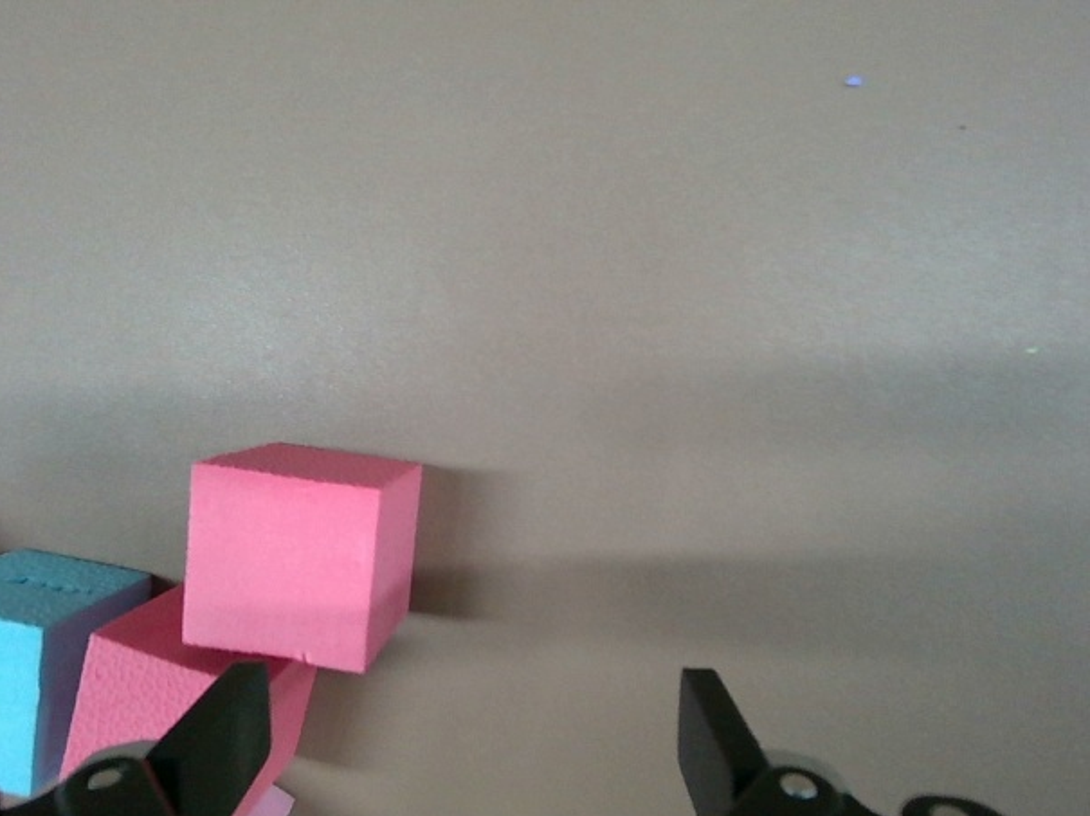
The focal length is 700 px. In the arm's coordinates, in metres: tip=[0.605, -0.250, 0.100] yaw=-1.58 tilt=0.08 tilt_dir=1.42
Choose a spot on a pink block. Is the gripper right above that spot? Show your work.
Pink block: pixel (299, 566)
Where the gripper would land: (515, 579)
Offset right in the picture ≈ -0.061 m
Offset up in the picture ≈ 0.021 m
Picture right, in the arm's axes = (cos(yaw), sin(yaw)) = (cos(-1.58), sin(-1.58)) = (-0.009, -1.000)
Picture up, in the arm's axes = (-sin(yaw), cos(yaw)) = (1.000, -0.009)
Move = offset right * picture right + offset up * picture up = -0.061 * (-0.009, -1.000) + 0.021 * (1.000, -0.009) = (0.022, 0.061) m
Goal = tip + move = (0.605, -0.250) + (0.022, 0.061) = (0.627, -0.189) m
Distance to move = sqrt(0.022^2 + 0.061^2) = 0.065 m
Lined up (within 0.02 m)? 0.065 >= 0.02, so no
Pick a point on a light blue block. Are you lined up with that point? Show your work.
Light blue block: pixel (18, 613)
Where the gripper would land: (515, 579)
Offset right in the picture ≈ -0.164 m
Offset up in the picture ≈ 0.002 m
Picture right, in the arm's axes = (cos(yaw), sin(yaw)) = (cos(-1.58), sin(-1.58)) = (-0.009, -1.000)
Picture up, in the arm's axes = (-sin(yaw), cos(yaw)) = (1.000, -0.009)
Move = offset right * picture right + offset up * picture up = -0.164 * (-0.009, -1.000) + 0.002 * (1.000, -0.009) = (0.003, 0.164) m
Goal = tip + move = (0.605, -0.250) + (0.003, 0.164) = (0.608, -0.086) m
Distance to move = sqrt(0.003^2 + 0.164^2) = 0.164 m
Lined up (within 0.02 m)? 0.164 >= 0.02, so no
